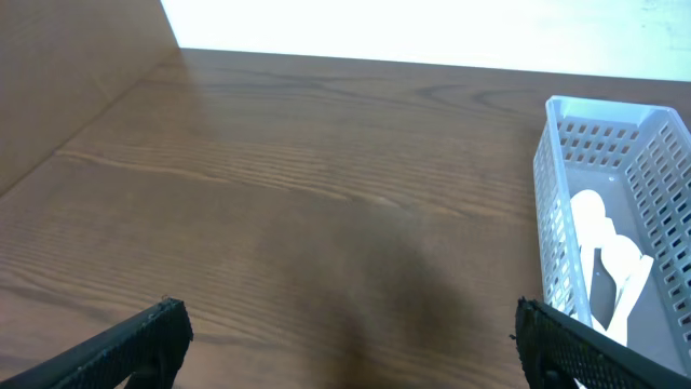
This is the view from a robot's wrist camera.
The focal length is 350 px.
Tell the distance of the fingers tips to the white spoon at (618,330).
a) 317 mm
b) 156 mm
Answer:
a
